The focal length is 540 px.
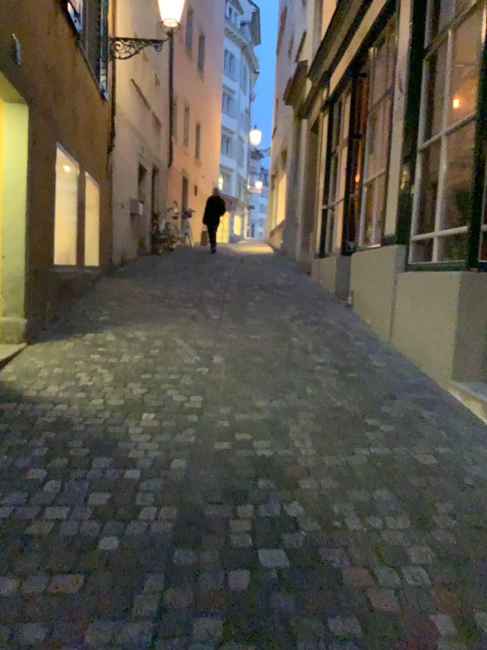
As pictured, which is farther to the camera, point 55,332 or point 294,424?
point 55,332

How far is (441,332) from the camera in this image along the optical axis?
12.0 feet

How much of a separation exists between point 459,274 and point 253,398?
155 centimetres

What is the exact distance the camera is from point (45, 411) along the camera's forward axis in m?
3.02

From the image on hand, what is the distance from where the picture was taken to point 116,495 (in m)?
2.19

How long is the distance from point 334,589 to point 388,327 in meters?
3.26

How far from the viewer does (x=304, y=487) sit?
2295mm

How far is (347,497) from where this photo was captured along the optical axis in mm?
2217

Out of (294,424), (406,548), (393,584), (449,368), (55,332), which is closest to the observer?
(393,584)

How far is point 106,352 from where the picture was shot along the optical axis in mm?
4250

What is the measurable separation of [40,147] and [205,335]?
7.17 feet

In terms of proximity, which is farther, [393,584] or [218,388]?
[218,388]

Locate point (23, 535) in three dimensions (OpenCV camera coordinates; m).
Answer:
(-0.78, 0.78, 1.93)

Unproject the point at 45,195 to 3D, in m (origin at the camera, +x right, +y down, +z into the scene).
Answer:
(-1.77, -1.10, 4.87)

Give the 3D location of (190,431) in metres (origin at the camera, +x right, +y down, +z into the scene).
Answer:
(-0.27, 0.60, 2.84)

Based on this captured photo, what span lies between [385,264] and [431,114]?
1290mm

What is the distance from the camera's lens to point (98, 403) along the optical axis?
317 centimetres

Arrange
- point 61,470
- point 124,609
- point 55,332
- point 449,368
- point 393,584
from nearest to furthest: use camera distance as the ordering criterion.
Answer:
1. point 124,609
2. point 393,584
3. point 61,470
4. point 449,368
5. point 55,332

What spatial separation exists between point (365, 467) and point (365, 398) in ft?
3.01

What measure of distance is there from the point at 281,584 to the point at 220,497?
55 cm

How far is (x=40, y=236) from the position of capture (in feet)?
15.8

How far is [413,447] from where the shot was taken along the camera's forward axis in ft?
8.78

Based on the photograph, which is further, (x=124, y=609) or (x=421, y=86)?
(x=421, y=86)
